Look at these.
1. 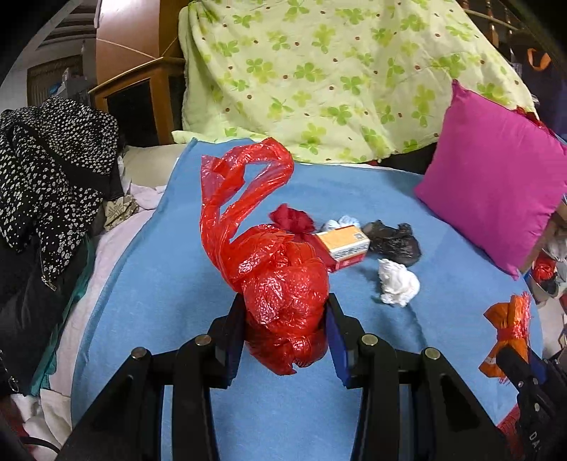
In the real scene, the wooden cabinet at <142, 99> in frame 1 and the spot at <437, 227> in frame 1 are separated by 110.6 cm, point to point.
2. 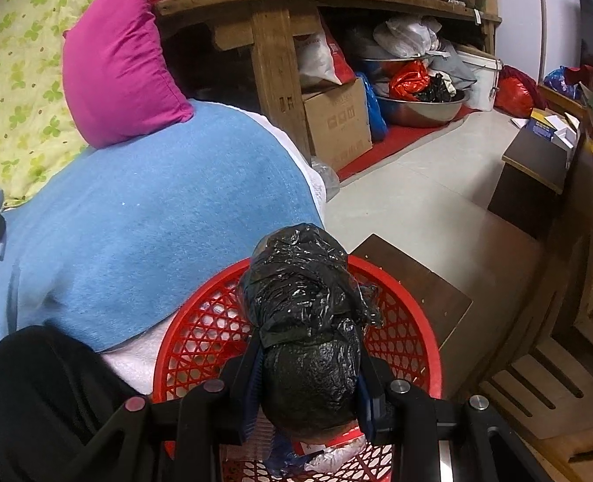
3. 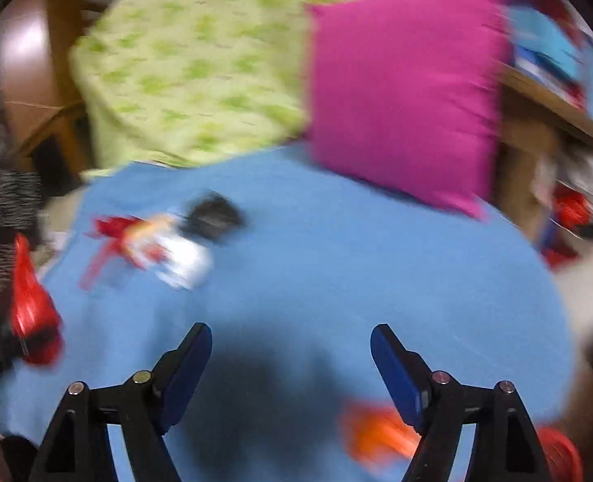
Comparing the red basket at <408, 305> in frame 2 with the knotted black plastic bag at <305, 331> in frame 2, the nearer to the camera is the knotted black plastic bag.
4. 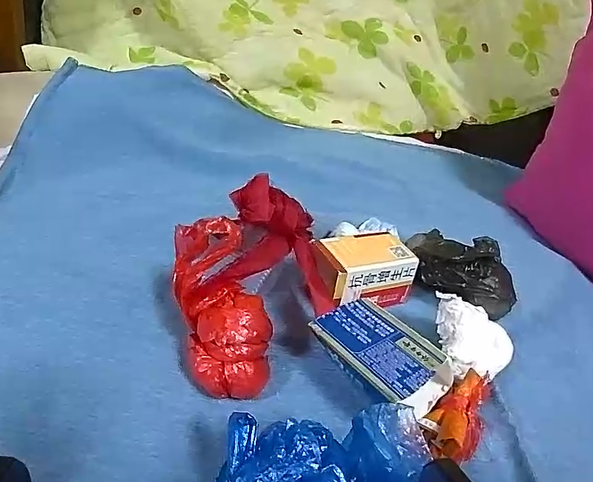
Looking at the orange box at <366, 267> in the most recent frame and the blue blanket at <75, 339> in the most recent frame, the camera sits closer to the blue blanket.
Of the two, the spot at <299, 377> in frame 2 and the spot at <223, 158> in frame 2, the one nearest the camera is the spot at <299, 377> in frame 2.
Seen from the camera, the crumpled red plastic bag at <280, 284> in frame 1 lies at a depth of 9.4 cm.
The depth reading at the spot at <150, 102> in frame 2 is 36.4 cm.
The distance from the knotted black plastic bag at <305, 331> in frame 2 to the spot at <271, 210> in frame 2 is 20.9 cm.
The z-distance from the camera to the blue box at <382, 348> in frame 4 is 28.1 cm.
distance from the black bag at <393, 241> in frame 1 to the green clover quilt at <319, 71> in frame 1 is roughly 80.1 cm
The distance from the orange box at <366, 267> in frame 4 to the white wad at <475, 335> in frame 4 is 9.8 cm.
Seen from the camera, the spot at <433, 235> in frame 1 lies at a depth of 39.2 cm.
